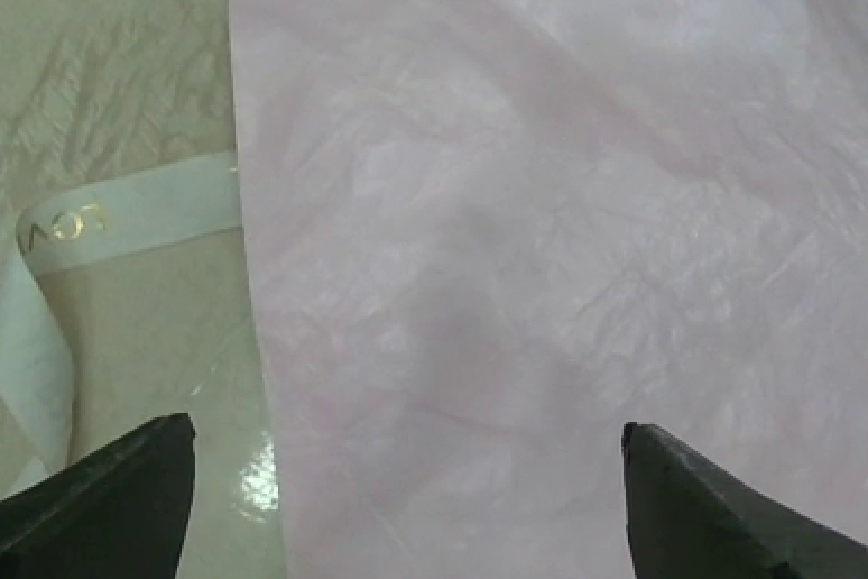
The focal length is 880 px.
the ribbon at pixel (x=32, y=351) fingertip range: 0.172m
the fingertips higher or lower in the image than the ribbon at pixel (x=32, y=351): lower
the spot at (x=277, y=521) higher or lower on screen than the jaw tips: lower
